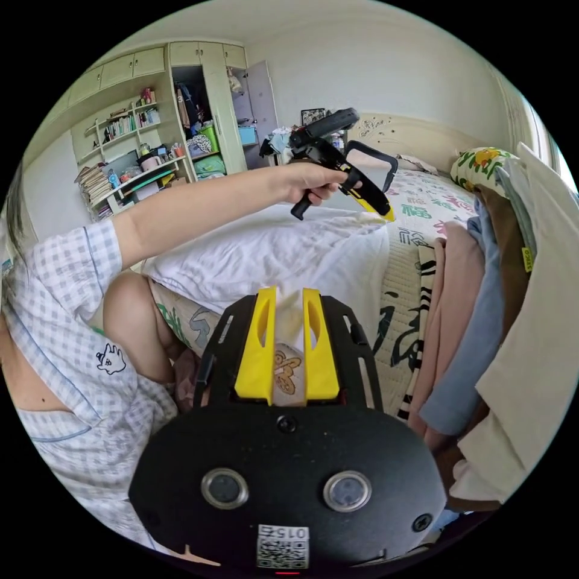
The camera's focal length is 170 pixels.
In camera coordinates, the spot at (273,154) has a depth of 1.853 metres.
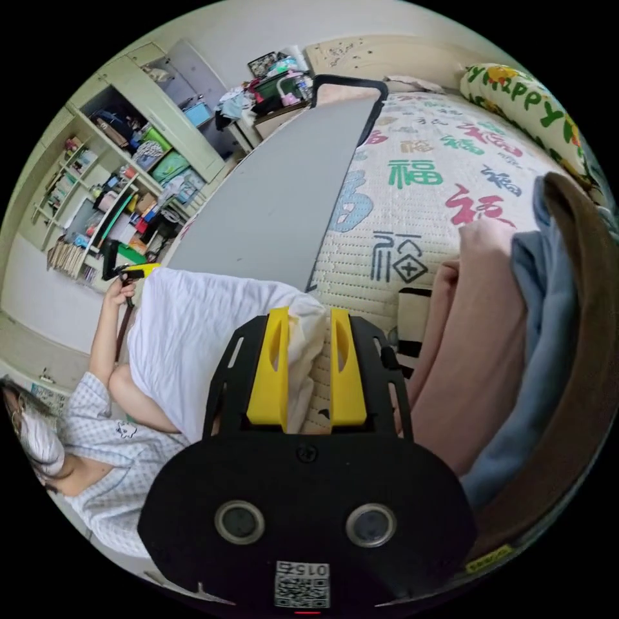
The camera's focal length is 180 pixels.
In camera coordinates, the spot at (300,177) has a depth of 0.352 metres.
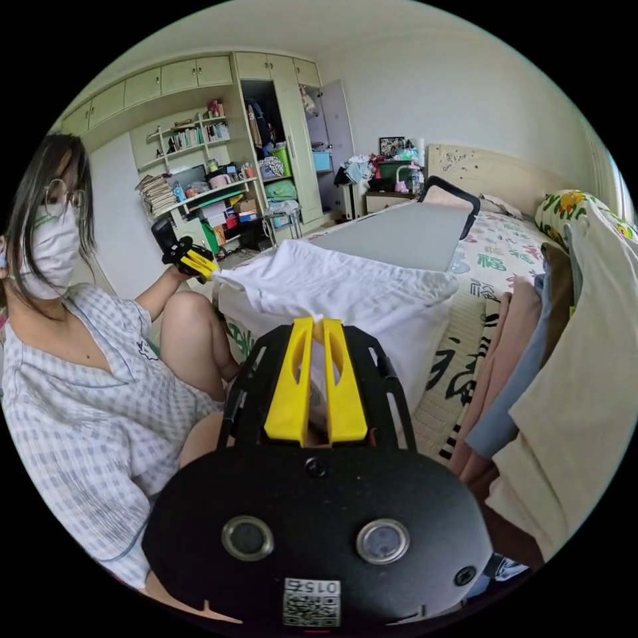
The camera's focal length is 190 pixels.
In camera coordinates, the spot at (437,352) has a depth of 0.259 metres.
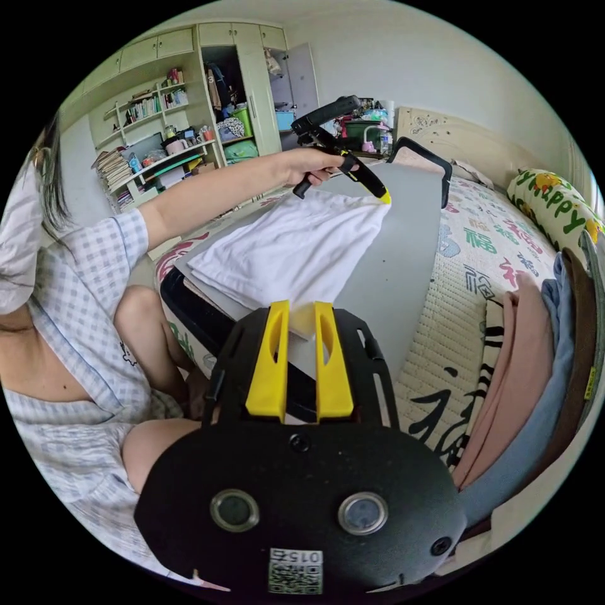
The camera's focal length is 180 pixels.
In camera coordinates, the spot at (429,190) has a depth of 0.562 metres.
